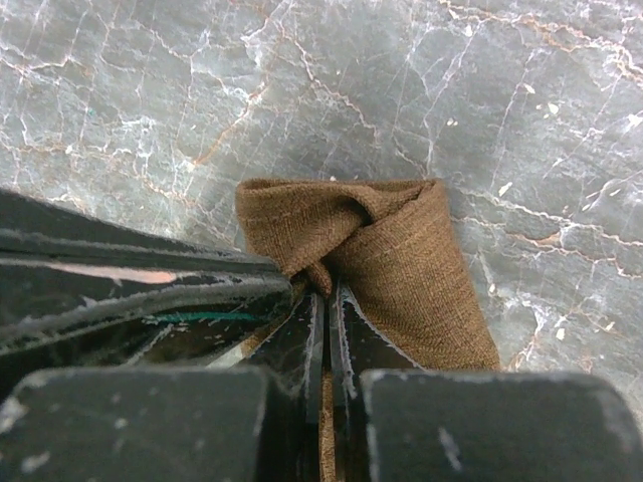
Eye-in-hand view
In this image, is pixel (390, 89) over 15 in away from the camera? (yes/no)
no
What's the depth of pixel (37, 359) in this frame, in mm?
about 70 mm
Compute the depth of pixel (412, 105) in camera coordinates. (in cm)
about 15.8 cm
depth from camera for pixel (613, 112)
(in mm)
about 144 mm
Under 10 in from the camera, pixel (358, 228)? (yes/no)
yes
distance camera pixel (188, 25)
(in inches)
about 7.0 in
